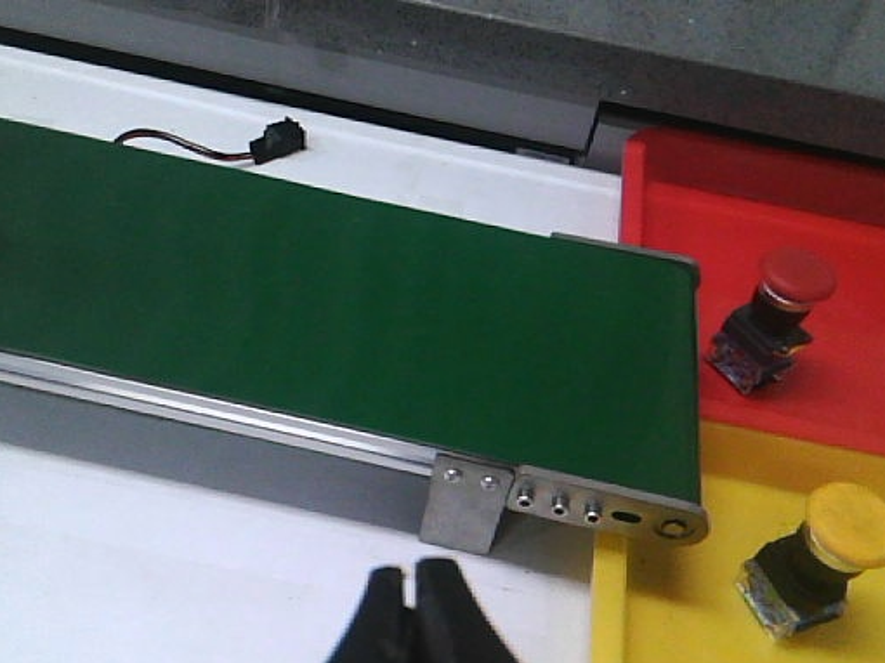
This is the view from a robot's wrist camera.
Does dragging the red button seen at <799, 276> leftward take it away from the middle of the image?
No
Which way should the red button seen at <799, 276> slide to get closer to the centre of the photo, right or left?
Left
